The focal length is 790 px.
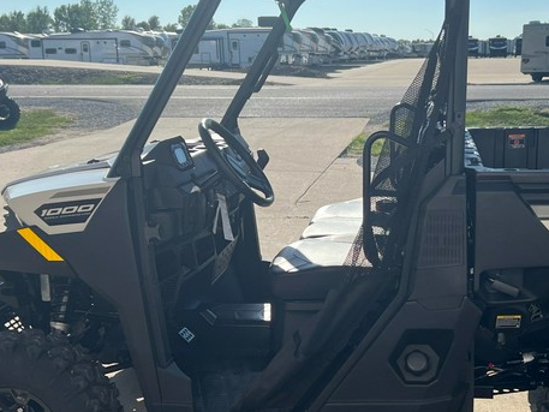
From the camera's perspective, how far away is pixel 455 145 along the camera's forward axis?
2797 mm

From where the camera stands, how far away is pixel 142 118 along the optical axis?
3.07 m

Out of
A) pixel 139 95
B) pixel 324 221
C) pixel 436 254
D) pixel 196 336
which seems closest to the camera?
pixel 436 254

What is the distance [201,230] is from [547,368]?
65.1 inches

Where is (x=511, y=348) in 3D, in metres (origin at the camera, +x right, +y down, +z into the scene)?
(0.96, 0.58, 3.14)

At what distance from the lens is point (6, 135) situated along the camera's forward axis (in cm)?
1779

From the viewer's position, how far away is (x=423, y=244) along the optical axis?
2888 mm

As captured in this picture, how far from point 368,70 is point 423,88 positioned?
43.7 m

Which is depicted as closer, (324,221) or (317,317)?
(317,317)

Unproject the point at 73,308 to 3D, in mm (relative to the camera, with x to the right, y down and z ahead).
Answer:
(-857, 442, 3550)

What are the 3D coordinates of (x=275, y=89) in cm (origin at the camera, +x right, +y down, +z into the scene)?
(8, -432, 2982)

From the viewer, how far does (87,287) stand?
3.50 meters

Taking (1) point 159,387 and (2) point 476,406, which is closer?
(1) point 159,387

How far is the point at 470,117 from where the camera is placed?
17287 millimetres

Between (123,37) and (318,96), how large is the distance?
2665 centimetres

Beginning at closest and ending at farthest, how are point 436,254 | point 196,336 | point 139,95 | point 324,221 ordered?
point 436,254, point 196,336, point 324,221, point 139,95

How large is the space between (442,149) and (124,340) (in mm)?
1663

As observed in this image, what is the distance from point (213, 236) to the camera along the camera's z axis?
3824 millimetres

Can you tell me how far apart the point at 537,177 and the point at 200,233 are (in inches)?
61.4

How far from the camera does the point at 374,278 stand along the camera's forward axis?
3.07 metres

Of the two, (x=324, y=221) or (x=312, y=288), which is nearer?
(x=312, y=288)

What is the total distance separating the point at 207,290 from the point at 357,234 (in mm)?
777

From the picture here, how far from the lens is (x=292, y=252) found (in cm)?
356
